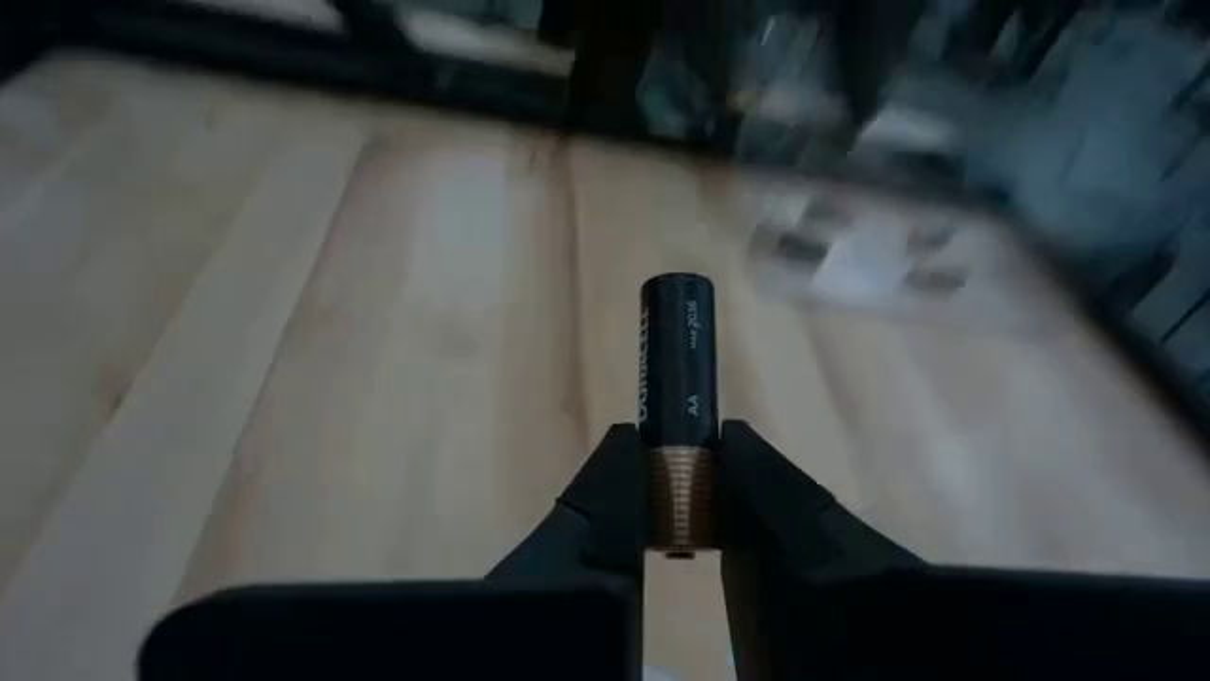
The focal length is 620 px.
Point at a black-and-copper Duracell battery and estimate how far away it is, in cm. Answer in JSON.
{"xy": [677, 362], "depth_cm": 10.8}
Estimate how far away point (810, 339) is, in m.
0.361
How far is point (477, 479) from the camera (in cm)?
24.9
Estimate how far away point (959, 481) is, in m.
0.309
